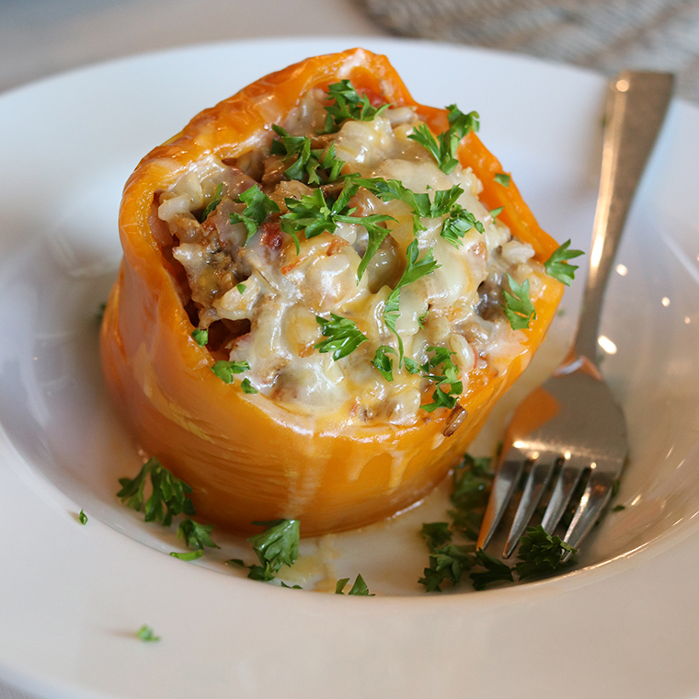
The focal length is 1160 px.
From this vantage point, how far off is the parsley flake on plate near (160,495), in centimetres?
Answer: Measured from the camera, the parsley flake on plate near (160,495) is 23.3 cm away.
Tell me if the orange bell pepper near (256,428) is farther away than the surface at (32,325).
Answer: no
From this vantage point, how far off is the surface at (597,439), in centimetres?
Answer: The estimated depth of the surface at (597,439) from the camera is 25.1 cm.
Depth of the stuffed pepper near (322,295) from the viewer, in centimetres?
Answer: The distance between the lens and the stuffed pepper near (322,295) is 20.6 cm.
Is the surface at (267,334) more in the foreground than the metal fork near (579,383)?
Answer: yes
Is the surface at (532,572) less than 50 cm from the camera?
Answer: yes
